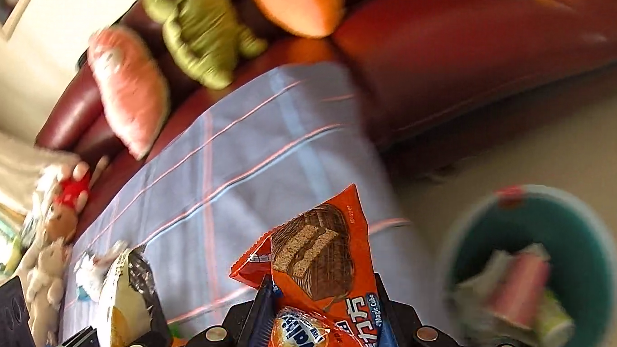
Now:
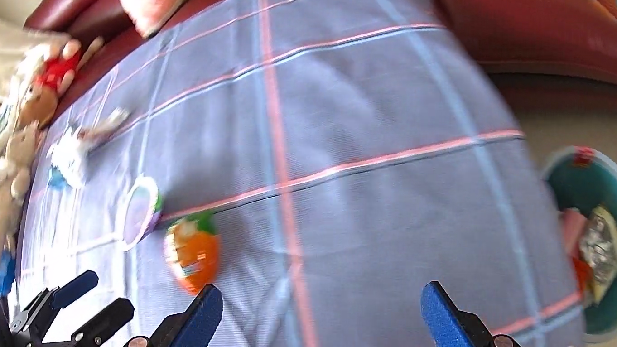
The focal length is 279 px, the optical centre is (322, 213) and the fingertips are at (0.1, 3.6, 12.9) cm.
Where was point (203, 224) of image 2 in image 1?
[175, 331]
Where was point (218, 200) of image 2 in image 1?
[181, 315]
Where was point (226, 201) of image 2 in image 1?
[186, 315]
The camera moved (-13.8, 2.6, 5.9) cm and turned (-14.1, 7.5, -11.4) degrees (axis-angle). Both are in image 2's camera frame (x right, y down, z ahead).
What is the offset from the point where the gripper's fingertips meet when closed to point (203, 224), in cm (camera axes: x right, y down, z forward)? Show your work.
Match in image 1: (175, 331)
Lens distortion: too large to triangulate
Depth ≈ 21.8 cm
Right of the camera ≈ -9.9 cm
Down from the camera ≈ 0.9 cm
Offset = (right, down, depth) - fingertips = (-9.9, 0.9, 21.8) - (0.1, 3.6, 12.9) = (-10.0, -2.7, 8.9) cm
Between the fingers? no
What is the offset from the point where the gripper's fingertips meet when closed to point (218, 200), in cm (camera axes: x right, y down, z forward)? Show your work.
Match in image 1: (181, 315)
Lens distortion: too large to triangulate
Depth ≈ 23.3 cm
Right of the camera ≈ -9.1 cm
Down from the camera ≈ -1.1 cm
Offset = (right, down, depth) - fingertips = (-9.1, -1.1, 23.3) - (0.1, 3.6, 12.9) = (-9.2, -4.7, 10.4) cm
Between the fingers? no
